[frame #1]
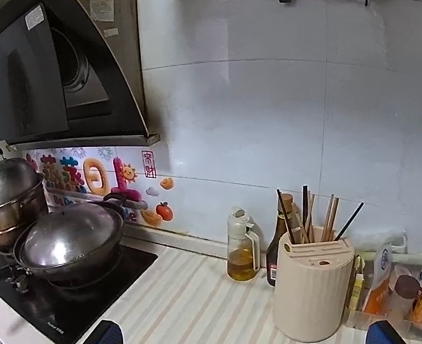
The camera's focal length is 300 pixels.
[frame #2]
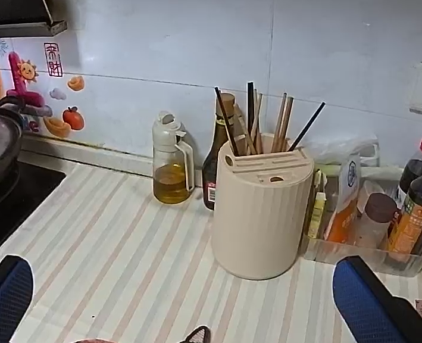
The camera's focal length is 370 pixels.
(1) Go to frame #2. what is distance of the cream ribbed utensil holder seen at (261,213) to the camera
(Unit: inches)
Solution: 19.7 in.
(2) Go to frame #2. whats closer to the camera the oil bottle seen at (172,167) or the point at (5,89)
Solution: The oil bottle seen at (172,167).
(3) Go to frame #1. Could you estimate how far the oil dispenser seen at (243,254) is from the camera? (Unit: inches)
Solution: 26.6 in.
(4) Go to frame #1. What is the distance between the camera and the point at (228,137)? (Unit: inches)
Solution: 26.5 in.
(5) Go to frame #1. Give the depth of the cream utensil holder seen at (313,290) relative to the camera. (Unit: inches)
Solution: 17.8 in.
